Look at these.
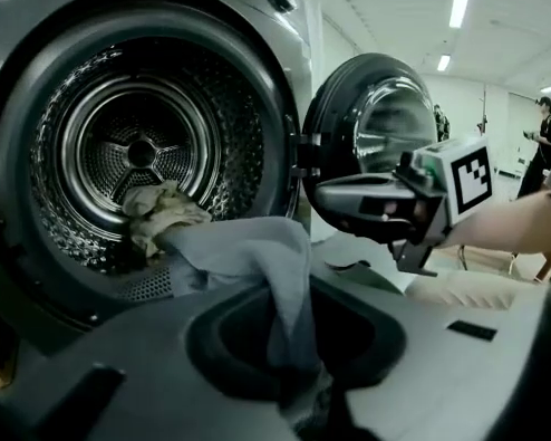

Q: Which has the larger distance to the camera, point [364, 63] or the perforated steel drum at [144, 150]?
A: perforated steel drum at [144, 150]
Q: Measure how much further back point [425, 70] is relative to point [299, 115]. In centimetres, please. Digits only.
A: 200.0
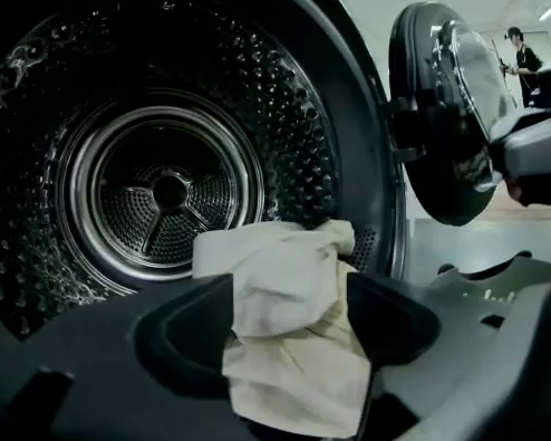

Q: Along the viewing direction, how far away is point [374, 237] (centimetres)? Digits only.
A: 21.0
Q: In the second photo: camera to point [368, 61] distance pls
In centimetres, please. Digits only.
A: 13.8
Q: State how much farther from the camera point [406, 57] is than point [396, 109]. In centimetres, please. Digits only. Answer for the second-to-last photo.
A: 190.3
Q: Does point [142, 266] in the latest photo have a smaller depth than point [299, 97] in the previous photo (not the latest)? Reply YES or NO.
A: NO.
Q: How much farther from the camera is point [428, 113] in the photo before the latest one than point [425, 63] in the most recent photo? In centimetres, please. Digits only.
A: 17.4
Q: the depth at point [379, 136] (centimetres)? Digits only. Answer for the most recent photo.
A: 17.6
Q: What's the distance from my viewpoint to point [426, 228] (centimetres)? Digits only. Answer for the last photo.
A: 55.2
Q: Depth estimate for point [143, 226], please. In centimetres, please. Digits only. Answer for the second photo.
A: 39.8
